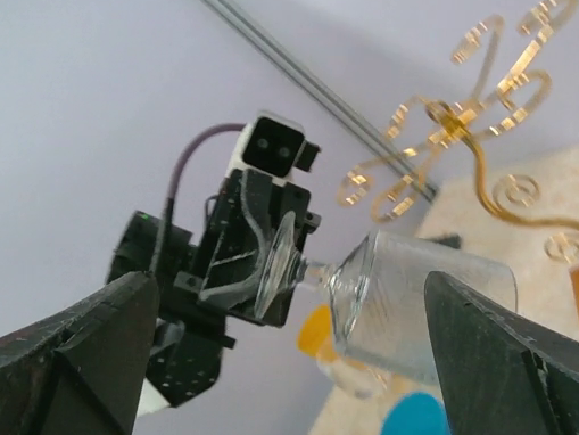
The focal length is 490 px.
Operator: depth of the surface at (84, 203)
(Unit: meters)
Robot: ~0.841 m
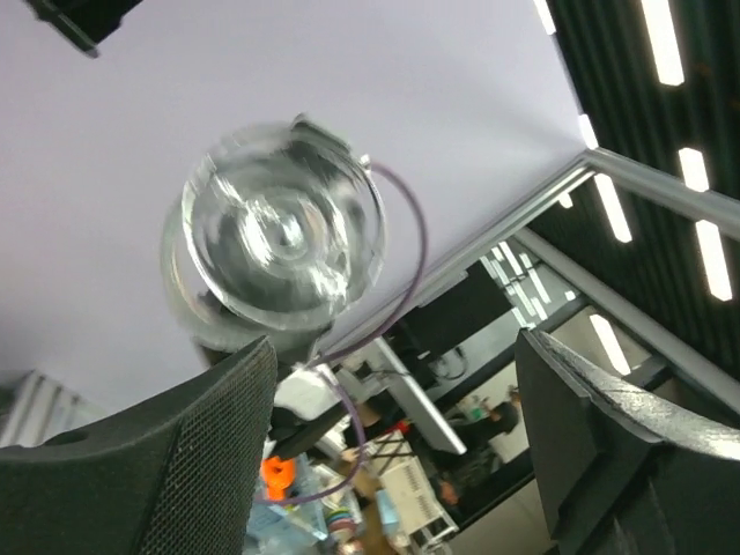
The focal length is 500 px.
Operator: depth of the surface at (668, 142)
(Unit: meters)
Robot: ~2.428 m
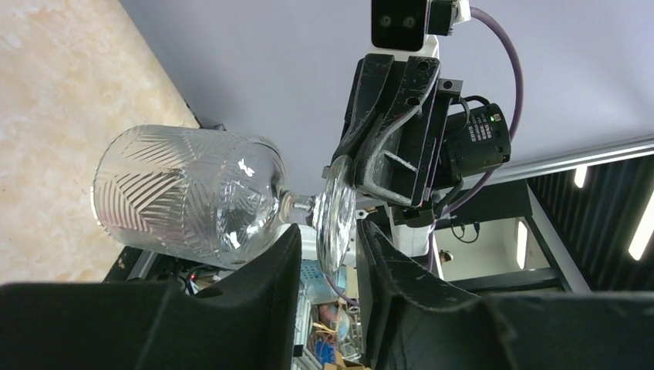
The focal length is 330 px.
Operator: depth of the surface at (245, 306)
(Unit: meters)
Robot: ~0.053 m
